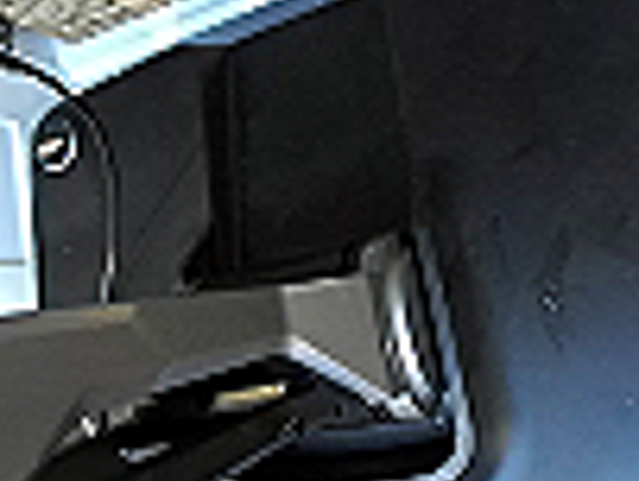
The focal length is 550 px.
Judging by eye, the surface at column 268, row 174 is 522 mm from the camera.
From the lens, the surface at column 104, row 193 is about 570 mm away.
Between the surface at column 635, row 72 and the surface at column 104, row 193, the distance is 480 mm.
The estimated depth of the surface at column 218, row 15 from the camera is 763 mm.
